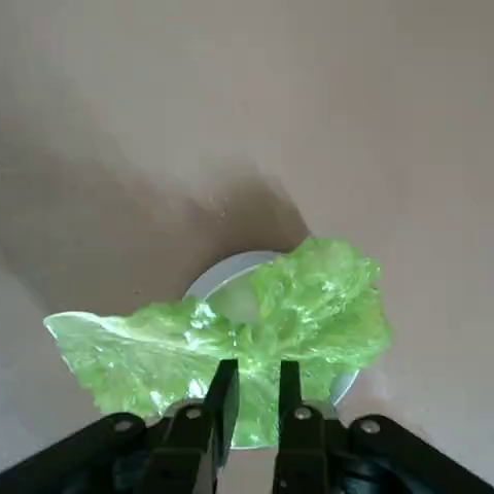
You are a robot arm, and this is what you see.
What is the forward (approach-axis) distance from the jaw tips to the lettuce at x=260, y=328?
1.2 centimeters along the approach axis.
